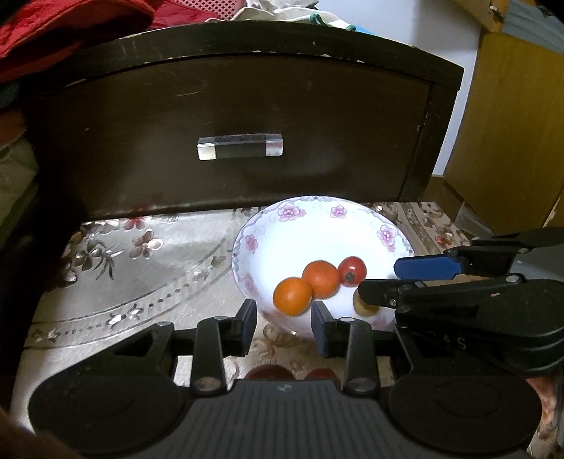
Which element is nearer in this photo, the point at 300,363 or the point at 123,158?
the point at 300,363

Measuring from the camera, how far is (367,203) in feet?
1.14

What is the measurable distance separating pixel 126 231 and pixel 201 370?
0.948ft

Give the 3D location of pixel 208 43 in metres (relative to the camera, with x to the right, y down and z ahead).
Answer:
(-0.071, -0.189, 0.186)

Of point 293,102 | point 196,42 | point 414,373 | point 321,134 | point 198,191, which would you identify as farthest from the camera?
point 198,191

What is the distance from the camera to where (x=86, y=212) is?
0.29 m

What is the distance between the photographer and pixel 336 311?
0.758ft

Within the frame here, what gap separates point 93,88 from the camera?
0.606 ft

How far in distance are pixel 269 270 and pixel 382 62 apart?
0.839 ft

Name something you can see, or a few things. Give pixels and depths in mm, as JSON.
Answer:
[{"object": "white flowered bowl", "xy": [306, 226], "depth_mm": 303}, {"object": "red tomato-like fruit", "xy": [351, 270], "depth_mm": 237}, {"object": "flowered cloth", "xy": [134, 268], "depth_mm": 258}]

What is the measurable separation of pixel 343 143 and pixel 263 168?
9.9cm

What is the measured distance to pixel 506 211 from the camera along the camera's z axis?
0.56m

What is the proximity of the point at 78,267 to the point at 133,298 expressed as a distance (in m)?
0.10

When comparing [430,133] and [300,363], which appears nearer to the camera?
[300,363]

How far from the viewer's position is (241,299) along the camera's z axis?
244 millimetres

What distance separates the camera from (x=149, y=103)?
0.22 metres

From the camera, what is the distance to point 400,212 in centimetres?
34.6

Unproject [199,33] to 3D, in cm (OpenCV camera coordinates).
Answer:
(-7.9, -19.7, 17.6)
